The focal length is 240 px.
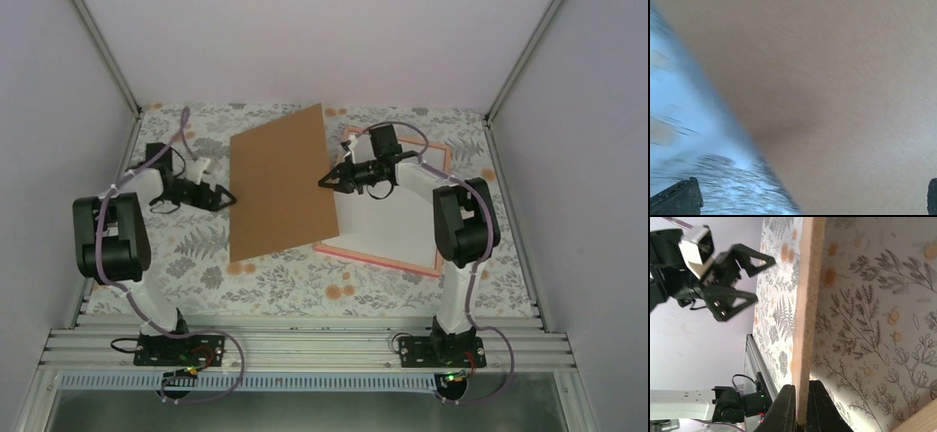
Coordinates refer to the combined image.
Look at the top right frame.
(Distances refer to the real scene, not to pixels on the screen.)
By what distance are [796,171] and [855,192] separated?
0.05m

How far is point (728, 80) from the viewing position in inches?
6.21

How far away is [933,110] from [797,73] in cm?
15.3

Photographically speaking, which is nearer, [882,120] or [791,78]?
[791,78]

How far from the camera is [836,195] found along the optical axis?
0.573 feet

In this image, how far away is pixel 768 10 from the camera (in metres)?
0.18

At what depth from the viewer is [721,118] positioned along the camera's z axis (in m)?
0.15

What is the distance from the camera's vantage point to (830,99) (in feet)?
0.61

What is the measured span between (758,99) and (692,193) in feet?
0.27

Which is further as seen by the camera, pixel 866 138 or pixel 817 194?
pixel 866 138

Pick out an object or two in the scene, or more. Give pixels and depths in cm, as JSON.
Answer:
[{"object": "board", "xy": [907, 82], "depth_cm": 22.7}]

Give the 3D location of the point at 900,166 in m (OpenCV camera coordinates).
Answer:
(0.093, 0.051, 0.205)

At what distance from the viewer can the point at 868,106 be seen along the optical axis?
0.20 meters

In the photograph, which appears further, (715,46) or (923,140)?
(923,140)

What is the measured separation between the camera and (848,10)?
212 mm

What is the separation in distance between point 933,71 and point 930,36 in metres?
0.04

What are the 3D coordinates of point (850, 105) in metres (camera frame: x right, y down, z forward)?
(0.047, -0.002, 0.194)

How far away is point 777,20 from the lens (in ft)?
0.59
